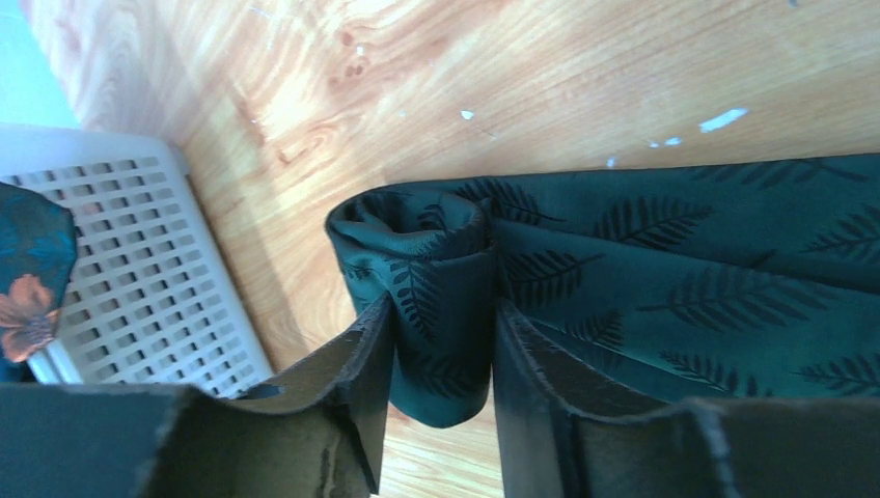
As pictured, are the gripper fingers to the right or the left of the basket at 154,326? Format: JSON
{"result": "right"}
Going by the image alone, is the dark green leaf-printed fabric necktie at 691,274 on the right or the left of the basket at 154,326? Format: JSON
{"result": "right"}
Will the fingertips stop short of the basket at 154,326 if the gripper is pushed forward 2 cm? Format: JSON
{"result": true}
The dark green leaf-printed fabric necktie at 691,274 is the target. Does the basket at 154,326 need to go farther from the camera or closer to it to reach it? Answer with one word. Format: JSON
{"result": "closer"}
